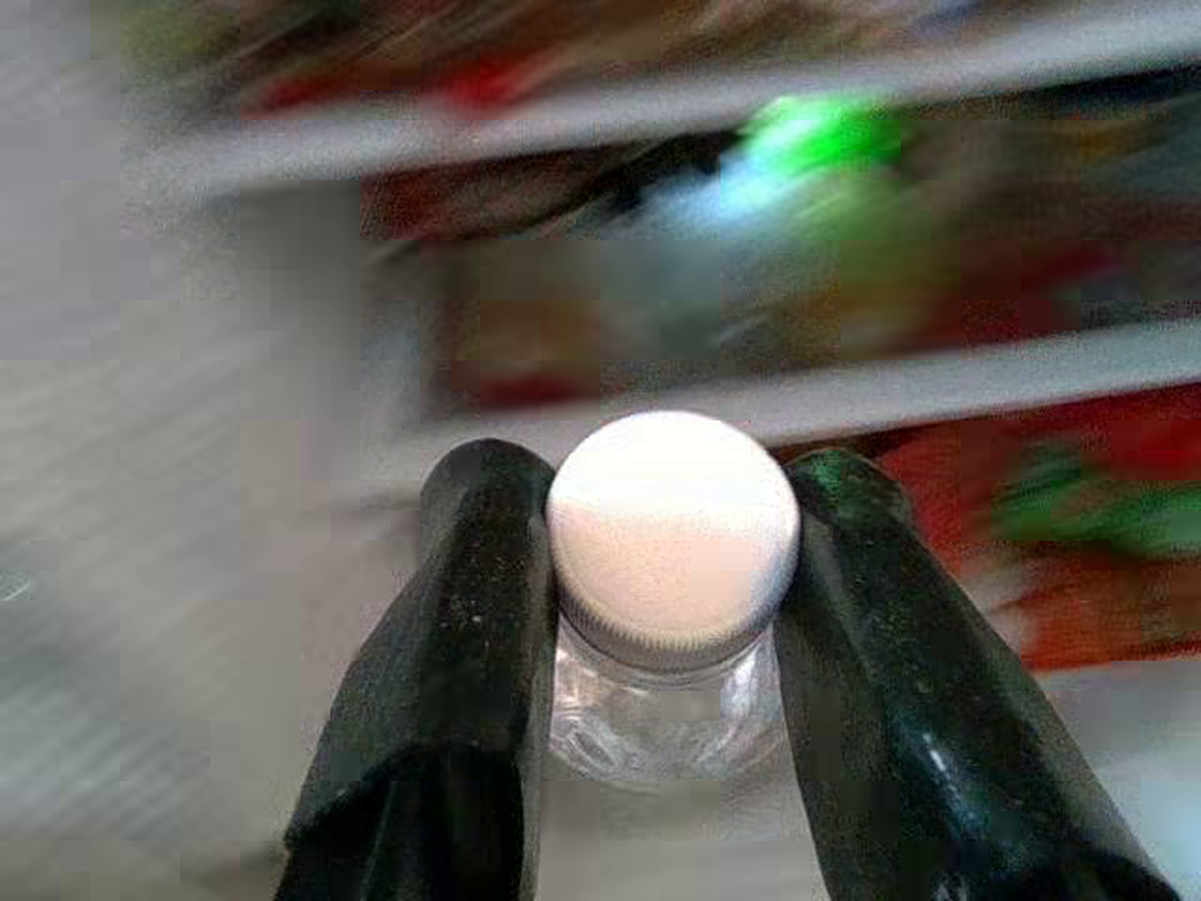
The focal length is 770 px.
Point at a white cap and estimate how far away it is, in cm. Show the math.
Position in the image: (672, 517)
Edge pixels: (673, 412), (673, 671)
Size in the image = 671 − 412 = 259 px
Real size ≈ 2.9 cm
Depth = focal length × real size ÷ size in the image = 770 × 2.9 ÷ 259 = 8.6 cm
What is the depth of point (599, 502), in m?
0.085
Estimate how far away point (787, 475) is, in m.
0.093
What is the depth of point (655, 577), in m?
0.081
